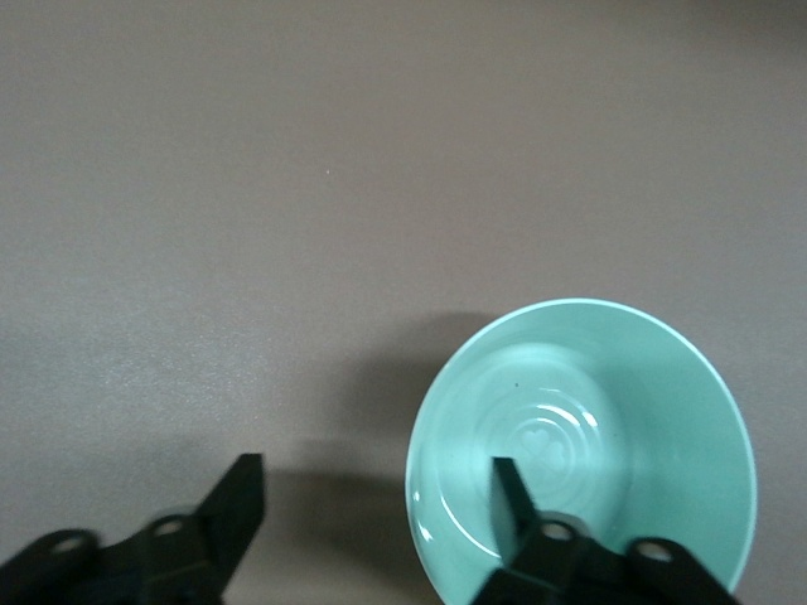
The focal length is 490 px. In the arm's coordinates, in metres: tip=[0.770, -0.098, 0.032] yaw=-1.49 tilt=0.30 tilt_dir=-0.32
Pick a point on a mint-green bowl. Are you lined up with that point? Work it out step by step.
Mint-green bowl: pixel (621, 427)
Going straight down, the gripper lands at: (372, 477)
Gap right in the picture ≈ 0.106 m
Gap up in the picture ≈ 0.017 m
Picture right, in the arm's axes = (cos(yaw), sin(yaw)) = (cos(-1.49), sin(-1.49)) = (0.081, -0.997)
Picture up, in the arm's axes = (-sin(yaw), cos(yaw)) = (0.997, 0.081)
Move = gap right × picture right + gap up × picture up = 0.106 × (0.081, -0.997) + 0.017 × (0.997, 0.081) = (0.026, -0.104) m
Goal = tip + move = (0.770, -0.098) + (0.026, -0.104) = (0.796, -0.202) m
Length of the move = √(0.026² + (-0.104)²) = 0.107 m
Lined up (within 0.02 m)? 0.107 ≥ 0.02, so no
